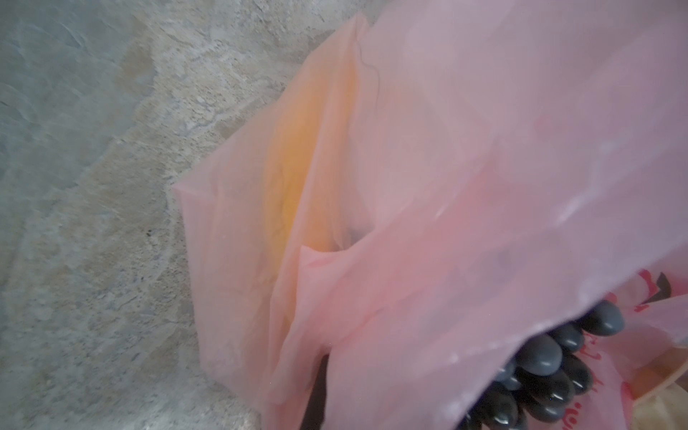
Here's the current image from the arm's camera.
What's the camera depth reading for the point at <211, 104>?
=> The camera is separated from the point at <211, 104> by 12.2 cm.
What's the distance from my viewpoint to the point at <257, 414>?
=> Looking through the camera, the point at <257, 414> is about 11.8 cm away.
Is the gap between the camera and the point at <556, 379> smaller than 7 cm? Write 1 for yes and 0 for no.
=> 0
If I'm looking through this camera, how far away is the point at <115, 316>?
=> The distance from the camera to the point at <115, 316> comes out to 10.2 cm.
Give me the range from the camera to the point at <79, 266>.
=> In camera coordinates, the point at <79, 266> has a depth of 10.0 cm.
